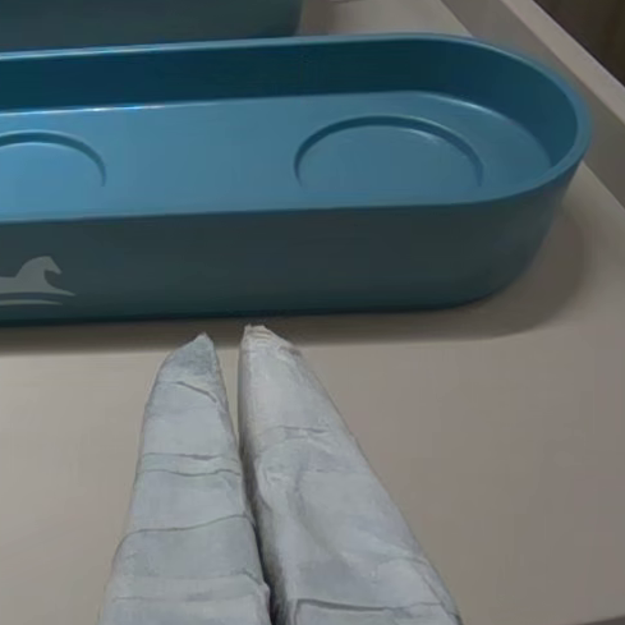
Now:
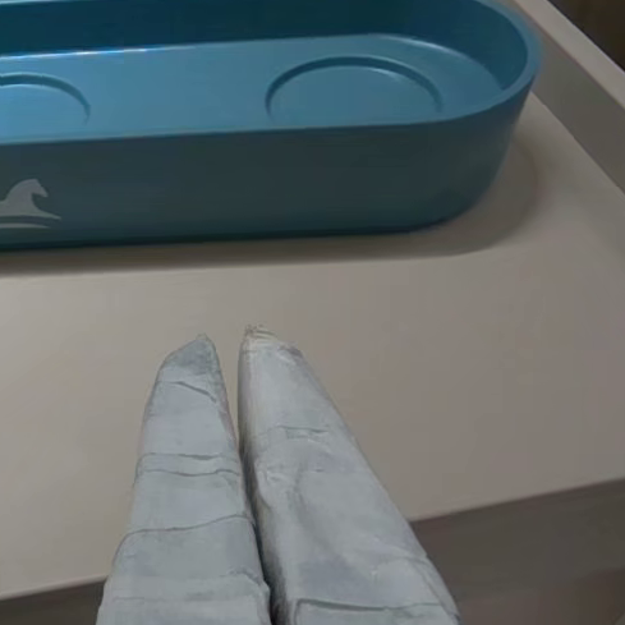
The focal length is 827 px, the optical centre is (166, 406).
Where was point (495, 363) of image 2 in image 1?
[546, 462]
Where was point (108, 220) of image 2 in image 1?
[126, 296]
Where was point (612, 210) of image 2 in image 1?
out of view
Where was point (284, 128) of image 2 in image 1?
[319, 207]
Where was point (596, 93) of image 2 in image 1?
out of view
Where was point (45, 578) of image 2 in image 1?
out of view
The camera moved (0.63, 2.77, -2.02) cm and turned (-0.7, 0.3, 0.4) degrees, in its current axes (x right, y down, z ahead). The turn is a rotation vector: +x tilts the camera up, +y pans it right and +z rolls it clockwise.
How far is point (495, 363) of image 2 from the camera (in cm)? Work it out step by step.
In image 1: (546, 462)
Lens distortion: small
Without the rotation = (546, 462) rotated by (0.7, -0.3, -0.4) degrees = (541, 449)
Shift in y = 449 - 363 = 86 px
Pixels from centre = 449 - 406 = 43 px
Depth = (focal length × move down - pixels from centre × move ahead) / shift = (827 × 2.77 - 43 × (-2.02)) / 86 = (2290.79 - (-86.86)) / 86 = 2377.65 / 86 = 27.6 cm
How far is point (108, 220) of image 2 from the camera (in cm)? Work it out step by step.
In image 1: (126, 296)
Lens distortion: small
Without the rotation = (126, 296) rotated by (0.7, -0.3, -0.4) degrees = (121, 286)
Shift in y = 286 - 220 = 66 px
Pixels from centre = 286 - 406 = -120 px
Depth = (focal length × move down - pixels from centre × move ahead) / shift = (827 × 2.77 - (-120) × (-2.02)) / 66 = (2290.79 - 242.4) / 66 = 2048.39 / 66 = 31.0 cm
